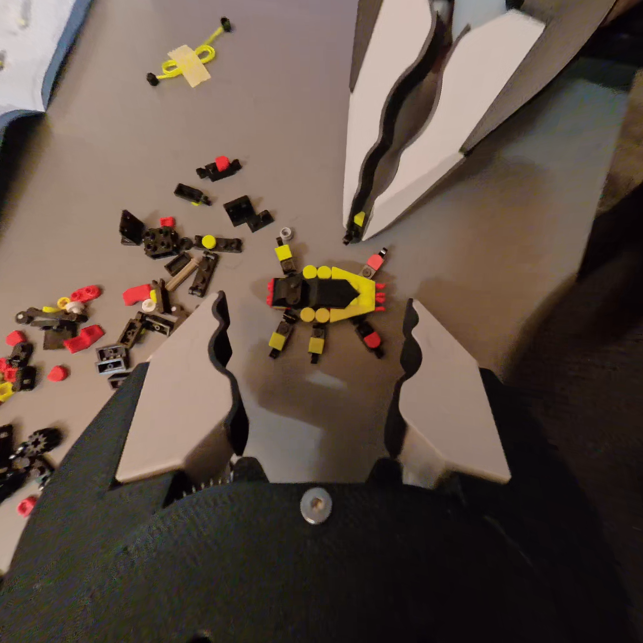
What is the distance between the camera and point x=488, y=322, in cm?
Roughly 16.6 cm from the viewpoint.
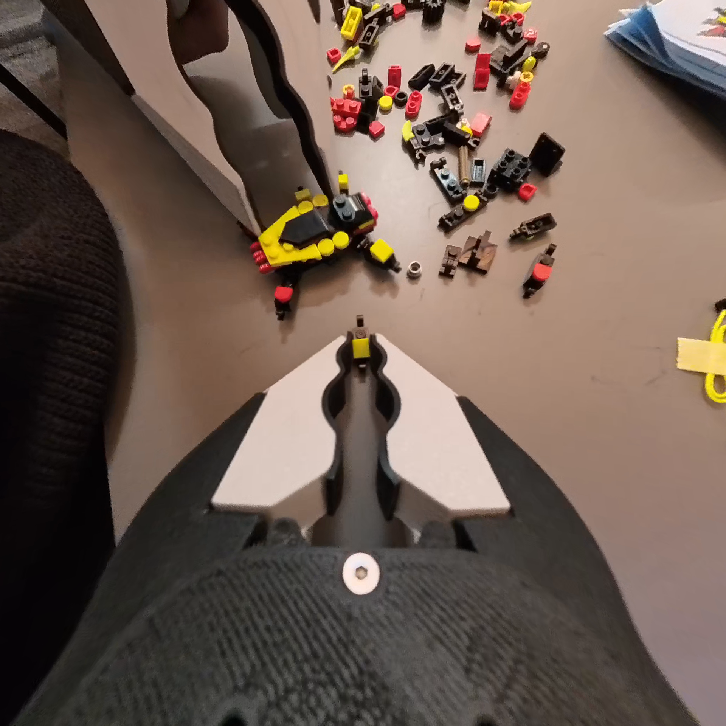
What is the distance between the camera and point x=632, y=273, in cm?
Roughly 15.5 cm from the viewpoint.
